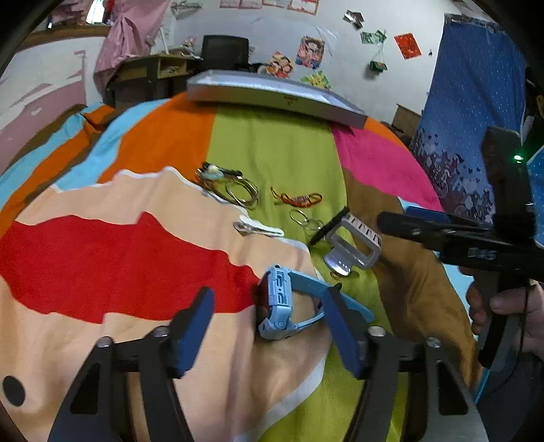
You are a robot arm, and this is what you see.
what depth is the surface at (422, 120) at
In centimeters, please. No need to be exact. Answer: Estimated at 90 cm.
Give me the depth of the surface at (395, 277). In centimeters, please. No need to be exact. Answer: Approximately 22 cm.
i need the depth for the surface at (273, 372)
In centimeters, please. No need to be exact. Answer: I'd estimate 13 cm.
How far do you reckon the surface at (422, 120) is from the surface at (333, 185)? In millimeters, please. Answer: Roughly 1249 mm.
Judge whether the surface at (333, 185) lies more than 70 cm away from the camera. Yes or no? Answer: No
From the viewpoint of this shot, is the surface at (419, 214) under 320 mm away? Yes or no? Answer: Yes
